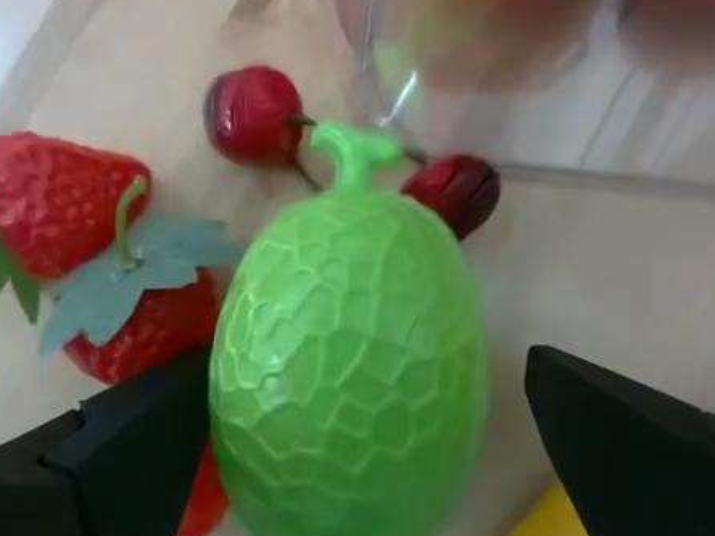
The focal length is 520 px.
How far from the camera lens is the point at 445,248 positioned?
8.8 cm

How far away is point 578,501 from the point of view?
9.1 centimetres

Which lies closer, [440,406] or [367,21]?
[440,406]

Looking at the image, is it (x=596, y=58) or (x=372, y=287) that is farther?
(x=596, y=58)

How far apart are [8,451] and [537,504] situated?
0.103 metres

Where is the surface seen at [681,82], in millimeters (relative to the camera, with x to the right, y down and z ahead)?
(78, -45, 131)

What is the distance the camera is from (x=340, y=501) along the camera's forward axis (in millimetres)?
76

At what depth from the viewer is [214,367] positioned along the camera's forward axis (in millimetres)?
86

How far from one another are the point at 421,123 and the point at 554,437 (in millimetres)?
77

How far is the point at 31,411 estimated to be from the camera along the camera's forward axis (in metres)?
0.121

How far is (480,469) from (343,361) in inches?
2.46

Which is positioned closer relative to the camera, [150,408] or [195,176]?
[150,408]

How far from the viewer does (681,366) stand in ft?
0.400

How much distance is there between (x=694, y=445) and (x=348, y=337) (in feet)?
0.151

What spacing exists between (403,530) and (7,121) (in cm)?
13.6

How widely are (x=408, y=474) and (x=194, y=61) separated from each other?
4.39 inches

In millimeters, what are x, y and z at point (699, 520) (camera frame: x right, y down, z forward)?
(42, 31, 66)

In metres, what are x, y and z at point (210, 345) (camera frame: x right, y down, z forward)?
(-0.029, 0.015, 0.101)

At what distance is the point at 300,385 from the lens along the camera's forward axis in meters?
0.075

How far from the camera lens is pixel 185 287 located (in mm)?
97

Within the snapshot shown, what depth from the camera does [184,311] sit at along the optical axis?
0.320 ft
